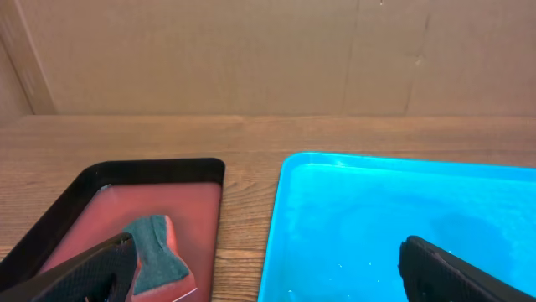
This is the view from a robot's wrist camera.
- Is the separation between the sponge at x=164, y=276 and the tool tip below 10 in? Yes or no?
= Yes.
